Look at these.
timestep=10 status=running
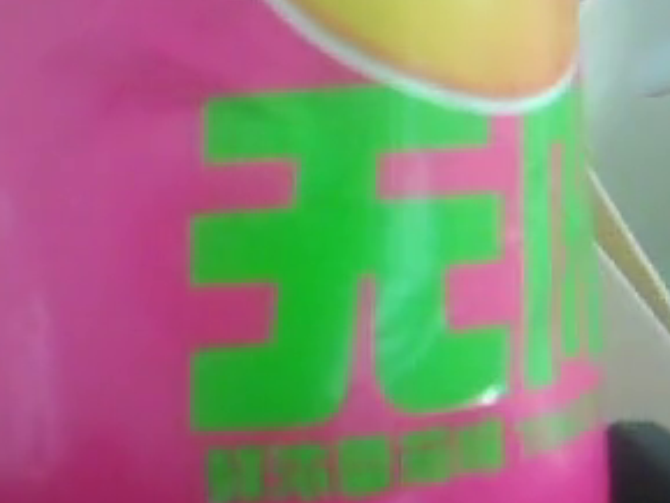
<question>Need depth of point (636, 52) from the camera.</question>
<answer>33.3 cm</answer>
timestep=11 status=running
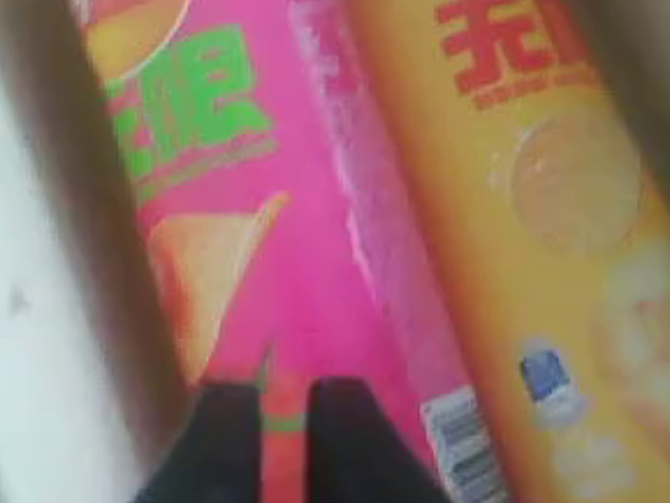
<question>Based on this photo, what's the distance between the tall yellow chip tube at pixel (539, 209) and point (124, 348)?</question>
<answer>9.5 cm</answer>
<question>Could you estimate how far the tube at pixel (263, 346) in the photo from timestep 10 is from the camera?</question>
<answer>8.2 cm</answer>
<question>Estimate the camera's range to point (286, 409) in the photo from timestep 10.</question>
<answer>8.2 cm</answer>
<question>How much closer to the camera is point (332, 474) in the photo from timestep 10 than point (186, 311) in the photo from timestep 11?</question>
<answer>15.6 cm</answer>
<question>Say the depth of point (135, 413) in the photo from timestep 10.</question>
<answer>8.3 cm</answer>
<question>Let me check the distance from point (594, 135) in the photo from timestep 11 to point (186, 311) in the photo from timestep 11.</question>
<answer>9.8 cm</answer>
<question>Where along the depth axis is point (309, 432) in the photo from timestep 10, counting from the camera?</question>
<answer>8.3 cm</answer>
